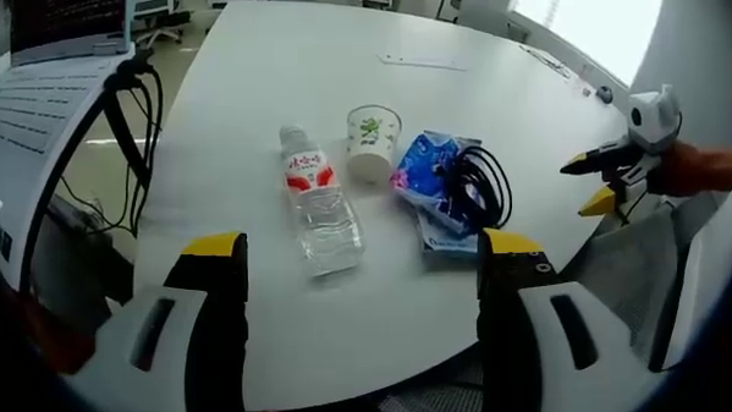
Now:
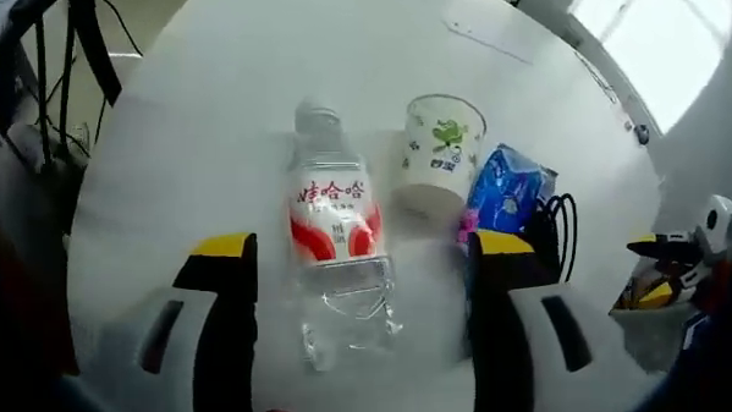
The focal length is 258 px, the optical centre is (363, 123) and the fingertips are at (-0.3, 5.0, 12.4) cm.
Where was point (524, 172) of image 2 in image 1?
[443, 144]
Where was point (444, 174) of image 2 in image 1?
[369, 147]
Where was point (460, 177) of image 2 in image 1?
[380, 147]
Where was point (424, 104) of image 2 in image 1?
[356, 113]
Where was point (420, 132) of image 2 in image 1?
[354, 129]
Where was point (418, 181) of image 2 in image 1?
[354, 154]
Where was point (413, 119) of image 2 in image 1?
[349, 124]
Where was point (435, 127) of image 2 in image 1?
[362, 124]
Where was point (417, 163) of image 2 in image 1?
[353, 146]
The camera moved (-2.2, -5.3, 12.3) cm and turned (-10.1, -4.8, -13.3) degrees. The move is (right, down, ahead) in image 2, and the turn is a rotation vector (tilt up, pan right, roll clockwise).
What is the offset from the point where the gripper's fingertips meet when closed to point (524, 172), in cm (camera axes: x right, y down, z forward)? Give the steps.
Match in image 1: (443, 144)
Lens distortion: too large to triangulate
Depth by eye ≈ 22.0 cm
Right of the camera ≈ 16.2 cm
Down from the camera ≈ 5.0 cm
From the fingertips = (right, down, depth) − fingertips = (16.2, 5.0, 22.0) − (-0.3, 5.0, 12.4) = (16.5, 0.0, 9.6) cm
Between the fingers? no
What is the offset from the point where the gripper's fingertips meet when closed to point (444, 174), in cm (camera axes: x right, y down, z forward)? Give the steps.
Match in image 1: (369, 147)
Lens distortion: small
With the camera's turn undone = (369, 147) rotated by (10.1, 4.8, 13.3) degrees = (390, 105)
Shift in y = 105 − 174 = -69 px
Pixels from centre = 105 − 123 = -18 px
Depth = (focal length × move down − pixels from centre × move ahead) / shift = (258 × (-5.3) − (-18) × 12.3) / (-69) = (-1367.4 − (-221.4)) / (-69) = -1146 / (-69) = 16.6 cm
Right of the camera ≈ 5.5 cm
Down from the camera ≈ 3.5 cm
From the fingertips = (right, down, depth) − fingertips = (5.5, 3.5, 16.6) − (-0.3, 5.0, 12.4) = (5.8, -1.5, 4.2) cm
Between the fingers? no
